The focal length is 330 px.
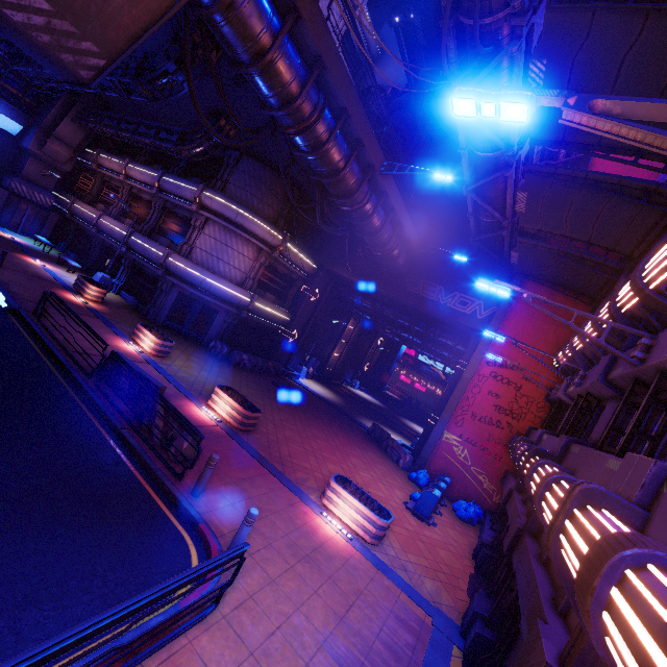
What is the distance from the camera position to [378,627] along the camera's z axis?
700 cm

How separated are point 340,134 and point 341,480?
12.5 meters

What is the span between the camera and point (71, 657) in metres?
4.26

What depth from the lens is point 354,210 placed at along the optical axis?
1603 cm

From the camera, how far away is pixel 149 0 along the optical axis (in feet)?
21.6

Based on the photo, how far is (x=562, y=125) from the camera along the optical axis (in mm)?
8773

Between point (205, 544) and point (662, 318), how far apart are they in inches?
418

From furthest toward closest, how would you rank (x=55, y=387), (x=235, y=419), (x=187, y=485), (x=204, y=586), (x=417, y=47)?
(x=417, y=47), (x=235, y=419), (x=55, y=387), (x=187, y=485), (x=204, y=586)

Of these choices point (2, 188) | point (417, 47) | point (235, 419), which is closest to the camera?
point (235, 419)

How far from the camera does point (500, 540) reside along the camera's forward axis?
39.1 feet

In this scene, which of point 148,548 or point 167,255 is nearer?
point 148,548

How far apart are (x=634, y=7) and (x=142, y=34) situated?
934 centimetres

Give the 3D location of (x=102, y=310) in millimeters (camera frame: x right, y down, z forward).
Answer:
(-12957, -1316, 18719)

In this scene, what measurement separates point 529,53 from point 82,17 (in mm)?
11422

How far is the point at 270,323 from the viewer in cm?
2591

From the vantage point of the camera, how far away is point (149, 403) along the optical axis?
9.87 meters

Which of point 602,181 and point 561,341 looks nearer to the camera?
point 602,181

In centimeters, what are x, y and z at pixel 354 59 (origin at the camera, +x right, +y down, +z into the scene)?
(205, -2628, 3203)

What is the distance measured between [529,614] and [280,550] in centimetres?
502

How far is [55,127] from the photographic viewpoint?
26250 millimetres

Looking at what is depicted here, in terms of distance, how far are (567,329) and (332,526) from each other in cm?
1514

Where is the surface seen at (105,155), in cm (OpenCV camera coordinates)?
(-1879, -1466, 2752)
